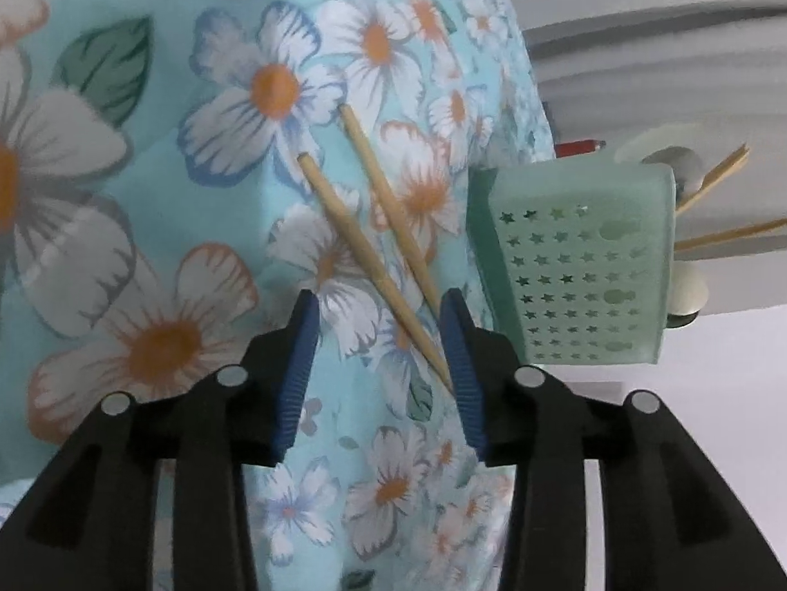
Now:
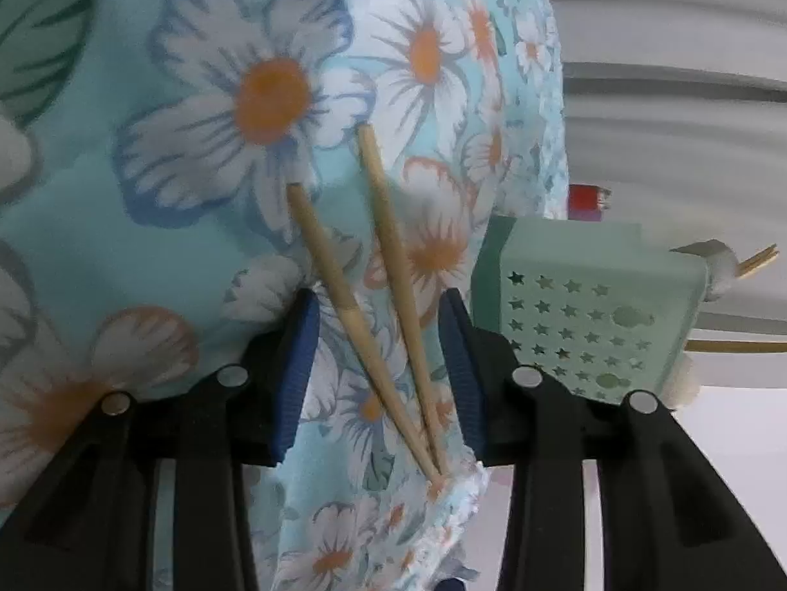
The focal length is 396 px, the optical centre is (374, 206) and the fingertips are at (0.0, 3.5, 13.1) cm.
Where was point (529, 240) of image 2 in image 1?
[511, 183]
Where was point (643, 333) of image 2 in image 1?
[632, 241]
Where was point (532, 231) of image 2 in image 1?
[513, 175]
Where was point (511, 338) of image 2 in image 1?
[517, 277]
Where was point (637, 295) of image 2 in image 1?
[617, 208]
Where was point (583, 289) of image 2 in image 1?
[566, 214]
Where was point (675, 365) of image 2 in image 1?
[671, 268]
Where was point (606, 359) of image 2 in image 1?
[606, 275]
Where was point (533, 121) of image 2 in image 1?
[499, 84]
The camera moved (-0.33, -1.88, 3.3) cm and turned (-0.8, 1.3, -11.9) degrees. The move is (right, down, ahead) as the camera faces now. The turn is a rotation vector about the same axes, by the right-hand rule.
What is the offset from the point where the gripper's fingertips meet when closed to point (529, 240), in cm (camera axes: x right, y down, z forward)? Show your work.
In image 1: (511, 183)
Lens distortion: small
With the camera's turn undone = (511, 183) rotated by (0.8, -1.3, 11.9) degrees = (503, 205)
Disparity in y = 205 - 240 = -35 px
Pixels from centre = 205 - 206 = -1 px
Depth = (focal length × move down - pixels from centre × move ahead) / disparity = (396 × (-1.88) - (-1) × 3.3) / (-35) = (-744.48 - (-3.3)) / (-35) = -741.18 / (-35) = 21.2 cm
Right of the camera ≈ 8.8 cm
Down from the camera ≈ 1.9 cm
From the fingertips = (right, down, depth) - fingertips = (8.8, 1.9, 21.2) - (0.0, 3.5, 13.1) = (8.8, -1.6, 8.1) cm
Is that point where the fingertips would close? no
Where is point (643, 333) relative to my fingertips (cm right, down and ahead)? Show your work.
In image 1: (632, 241)
Lens distortion: too large to triangulate
Depth by eye ≈ 17.1 cm
Right of the camera ≈ 14.7 cm
Down from the camera ≈ 6.9 cm
From the fingertips = (right, down, depth) - fingertips = (14.7, 6.9, 17.1) - (0.0, 3.5, 13.1) = (14.7, 3.4, 4.0) cm
Is that point where the fingertips would close? no
